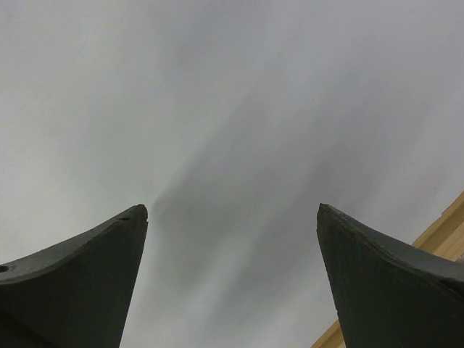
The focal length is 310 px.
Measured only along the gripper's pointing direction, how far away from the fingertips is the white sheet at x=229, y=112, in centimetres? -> about 5 cm
